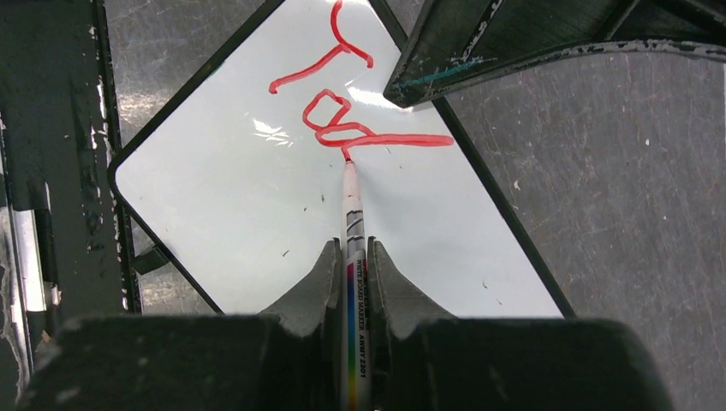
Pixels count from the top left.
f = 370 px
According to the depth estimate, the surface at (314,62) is 6.9 inches from the camera.
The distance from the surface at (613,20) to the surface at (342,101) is 4.3 inches.
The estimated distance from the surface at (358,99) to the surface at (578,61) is 13.7 inches.
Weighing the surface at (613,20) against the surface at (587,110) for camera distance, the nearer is the surface at (613,20).
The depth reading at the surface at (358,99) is 7.0 inches.
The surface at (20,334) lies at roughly 9.8 inches from the camera.
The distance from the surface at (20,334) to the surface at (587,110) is 21.4 inches.
